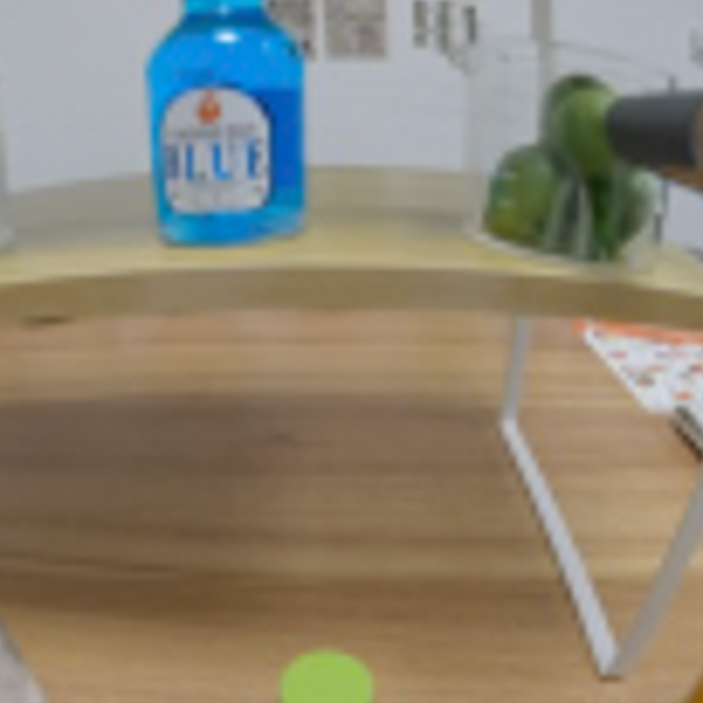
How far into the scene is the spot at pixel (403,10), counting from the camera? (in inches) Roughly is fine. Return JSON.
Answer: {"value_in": 67}
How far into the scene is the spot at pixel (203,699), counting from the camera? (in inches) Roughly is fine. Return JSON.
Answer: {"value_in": 7}
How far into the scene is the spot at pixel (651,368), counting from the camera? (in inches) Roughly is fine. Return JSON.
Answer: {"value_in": 19}
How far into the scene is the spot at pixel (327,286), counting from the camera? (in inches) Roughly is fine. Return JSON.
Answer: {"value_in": 5}
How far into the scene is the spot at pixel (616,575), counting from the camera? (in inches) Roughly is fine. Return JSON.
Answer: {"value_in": 10}
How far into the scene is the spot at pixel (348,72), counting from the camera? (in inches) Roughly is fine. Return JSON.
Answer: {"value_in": 70}
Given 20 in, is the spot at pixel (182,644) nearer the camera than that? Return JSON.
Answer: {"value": true}
